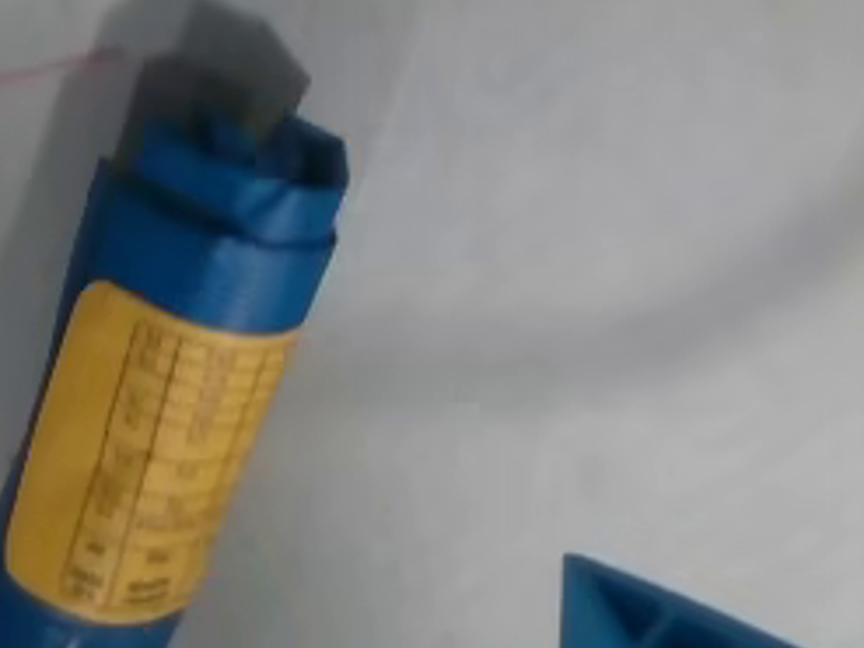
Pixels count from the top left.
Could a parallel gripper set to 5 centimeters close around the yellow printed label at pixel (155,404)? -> yes
